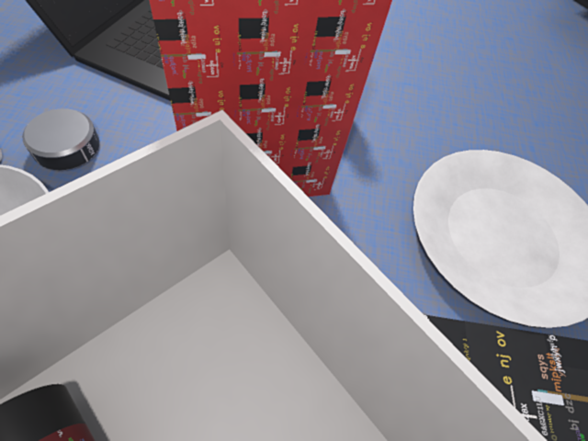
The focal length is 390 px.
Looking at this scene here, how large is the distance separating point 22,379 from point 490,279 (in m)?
0.53

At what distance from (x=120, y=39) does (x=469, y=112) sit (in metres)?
0.59

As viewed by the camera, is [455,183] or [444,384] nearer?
[444,384]

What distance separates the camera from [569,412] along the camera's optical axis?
40.9 cm

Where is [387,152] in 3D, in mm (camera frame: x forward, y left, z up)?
(596, -142, 105)

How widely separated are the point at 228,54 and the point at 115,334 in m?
0.31

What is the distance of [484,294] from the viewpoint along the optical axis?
472 mm

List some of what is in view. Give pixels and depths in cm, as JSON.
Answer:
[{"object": "can", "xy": [61, 139], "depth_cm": 49.9}, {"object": "plate", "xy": [506, 236], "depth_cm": 53.4}]

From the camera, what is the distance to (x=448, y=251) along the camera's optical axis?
0.51 m

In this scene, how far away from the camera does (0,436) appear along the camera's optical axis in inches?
11.23

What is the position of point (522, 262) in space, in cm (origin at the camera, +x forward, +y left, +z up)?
(51.5, -30.1, -5.5)

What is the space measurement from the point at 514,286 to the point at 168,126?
522 millimetres

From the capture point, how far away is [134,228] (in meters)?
0.32

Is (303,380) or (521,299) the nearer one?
(303,380)

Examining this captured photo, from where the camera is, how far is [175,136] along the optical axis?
28.2 centimetres

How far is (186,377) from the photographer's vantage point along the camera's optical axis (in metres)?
0.40

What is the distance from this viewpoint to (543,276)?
507mm

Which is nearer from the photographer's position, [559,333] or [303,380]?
[303,380]
